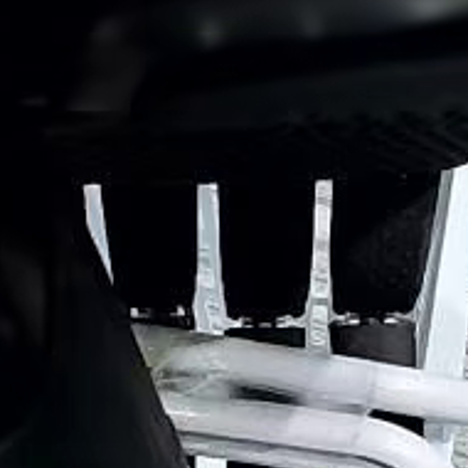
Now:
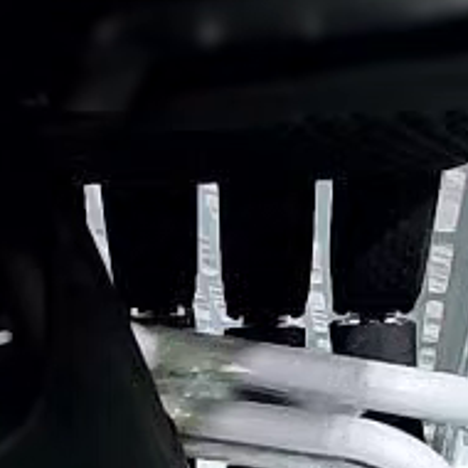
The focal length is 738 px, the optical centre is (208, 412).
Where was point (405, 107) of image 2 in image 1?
on the gripper
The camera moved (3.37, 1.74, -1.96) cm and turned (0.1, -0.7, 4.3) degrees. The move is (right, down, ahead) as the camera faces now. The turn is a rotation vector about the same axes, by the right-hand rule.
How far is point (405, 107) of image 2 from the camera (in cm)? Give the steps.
Same point in image 1: it moves with the camera, so can't triangulate
Estimated depth ≈ 5.6 cm
